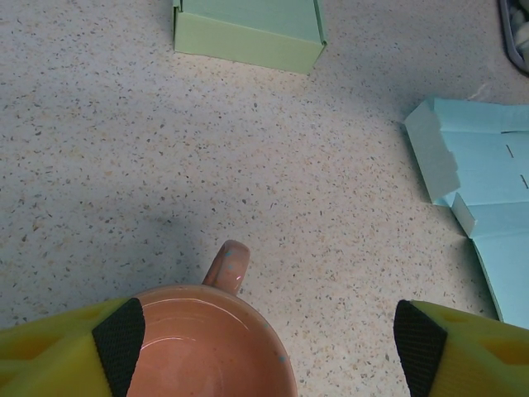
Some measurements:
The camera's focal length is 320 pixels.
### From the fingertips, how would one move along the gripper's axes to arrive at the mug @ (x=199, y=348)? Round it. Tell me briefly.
Approximately 2 inches left, 4 inches down and 3 inches forward.

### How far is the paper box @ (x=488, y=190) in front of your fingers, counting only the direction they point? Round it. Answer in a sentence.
That'd be 11 inches.

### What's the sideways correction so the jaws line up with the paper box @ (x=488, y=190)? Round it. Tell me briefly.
From here, 10 inches right.

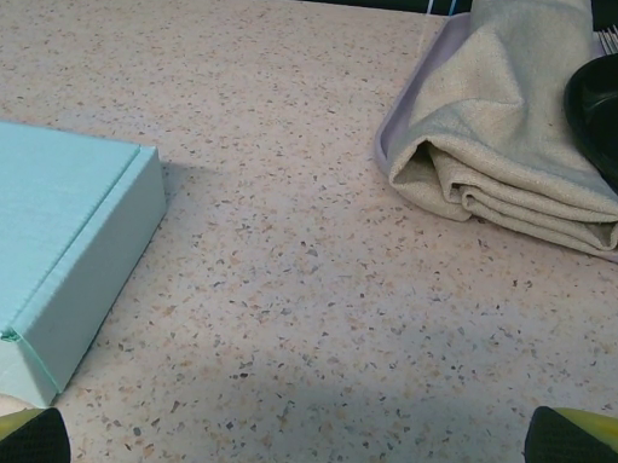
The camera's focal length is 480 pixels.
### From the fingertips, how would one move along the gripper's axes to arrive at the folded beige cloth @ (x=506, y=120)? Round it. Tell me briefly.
Approximately 4 inches right, 1 inch up and 7 inches forward.

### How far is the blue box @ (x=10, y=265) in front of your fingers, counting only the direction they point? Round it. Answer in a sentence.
That'd be 3 inches.

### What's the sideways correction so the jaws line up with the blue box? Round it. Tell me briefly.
From here, 4 inches left.

